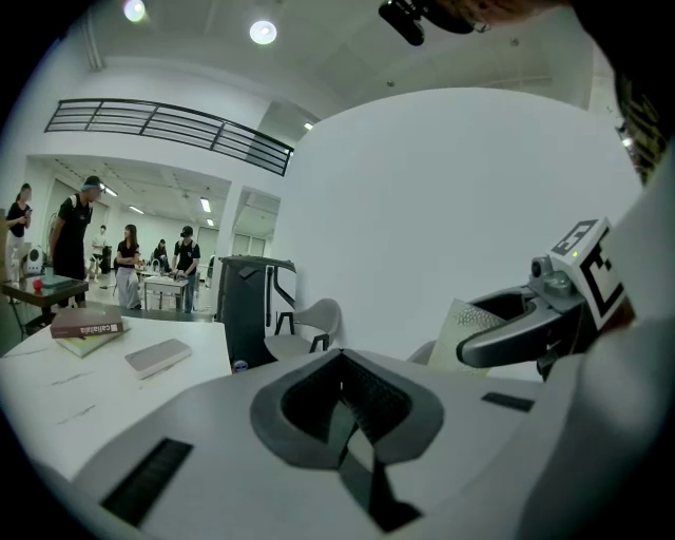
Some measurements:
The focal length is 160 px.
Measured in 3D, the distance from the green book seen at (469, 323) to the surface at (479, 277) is 65.5 cm.
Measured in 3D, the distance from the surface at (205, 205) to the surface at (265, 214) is 163.5 cm.
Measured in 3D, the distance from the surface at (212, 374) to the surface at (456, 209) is 116.8 cm.
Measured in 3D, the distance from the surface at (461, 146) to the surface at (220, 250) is 314.1 cm.
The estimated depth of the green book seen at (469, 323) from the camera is 15.1 cm.
